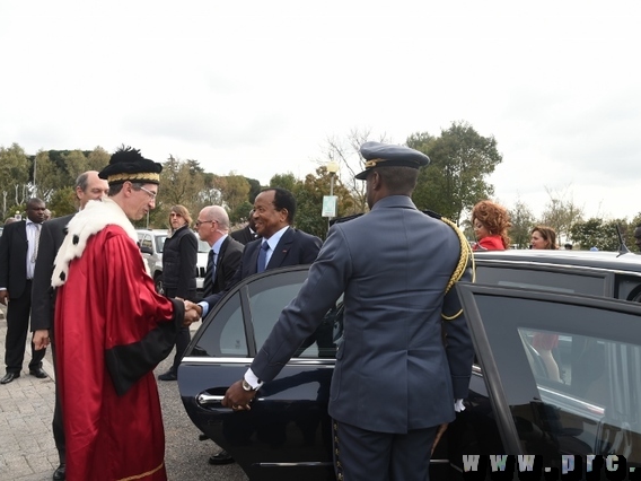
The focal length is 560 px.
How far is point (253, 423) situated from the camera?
8.09 feet

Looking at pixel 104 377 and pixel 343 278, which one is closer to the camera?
pixel 343 278

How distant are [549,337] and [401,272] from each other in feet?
1.77

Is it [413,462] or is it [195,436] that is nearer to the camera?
[413,462]

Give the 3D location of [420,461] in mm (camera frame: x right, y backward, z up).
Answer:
(366, -2054, -809)

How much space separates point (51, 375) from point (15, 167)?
218ft

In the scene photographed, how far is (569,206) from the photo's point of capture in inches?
1156

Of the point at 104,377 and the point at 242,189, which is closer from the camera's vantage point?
the point at 104,377

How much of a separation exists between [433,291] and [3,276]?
5706mm

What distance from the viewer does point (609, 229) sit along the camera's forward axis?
67.1 feet

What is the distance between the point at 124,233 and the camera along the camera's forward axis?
2677 mm

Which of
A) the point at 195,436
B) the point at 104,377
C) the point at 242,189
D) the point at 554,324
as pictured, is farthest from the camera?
the point at 242,189

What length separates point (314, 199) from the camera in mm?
31022

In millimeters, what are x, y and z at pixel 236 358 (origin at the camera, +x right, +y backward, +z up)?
(-406, -2716, -569)

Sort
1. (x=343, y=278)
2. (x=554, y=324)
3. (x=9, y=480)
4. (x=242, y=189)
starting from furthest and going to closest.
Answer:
(x=242, y=189)
(x=9, y=480)
(x=343, y=278)
(x=554, y=324)

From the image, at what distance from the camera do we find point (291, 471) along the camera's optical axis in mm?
2437

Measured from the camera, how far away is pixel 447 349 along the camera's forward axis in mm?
2121

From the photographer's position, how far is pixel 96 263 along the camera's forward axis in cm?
260

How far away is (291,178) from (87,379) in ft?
136

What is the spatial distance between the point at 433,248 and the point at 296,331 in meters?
0.59

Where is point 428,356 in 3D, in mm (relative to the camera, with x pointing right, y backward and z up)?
(390, -2025, -418)

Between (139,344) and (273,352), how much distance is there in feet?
2.73

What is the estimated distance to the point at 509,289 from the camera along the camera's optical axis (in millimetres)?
1745
